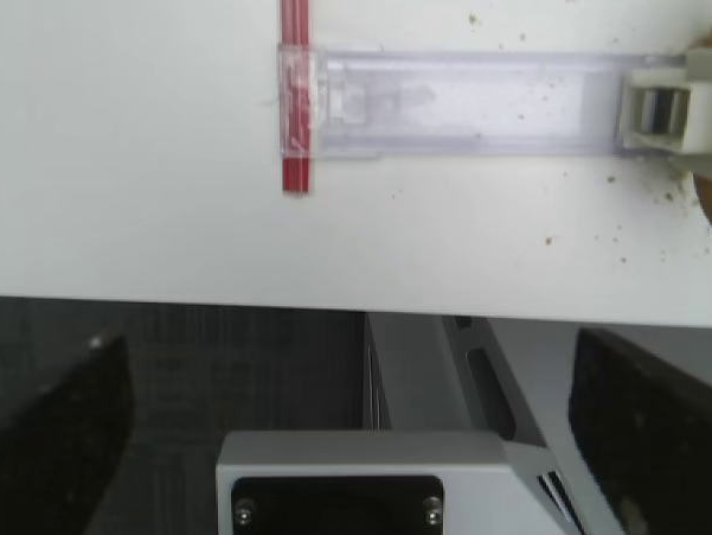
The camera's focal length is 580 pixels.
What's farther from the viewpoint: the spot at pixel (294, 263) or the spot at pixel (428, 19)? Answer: The spot at pixel (294, 263) is the farther one.
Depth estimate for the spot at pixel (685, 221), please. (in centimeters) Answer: Close to 22.3 cm.
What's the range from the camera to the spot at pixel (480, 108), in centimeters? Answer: That's 21.1 cm.
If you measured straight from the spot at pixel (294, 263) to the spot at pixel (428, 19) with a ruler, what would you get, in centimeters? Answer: ~10.4 cm
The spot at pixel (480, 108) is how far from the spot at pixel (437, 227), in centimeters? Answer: I get 4.7 cm.
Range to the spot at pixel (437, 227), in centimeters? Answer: It's 22.6 cm away.
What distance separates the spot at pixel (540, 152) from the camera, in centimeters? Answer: It's about 21.6 cm away.
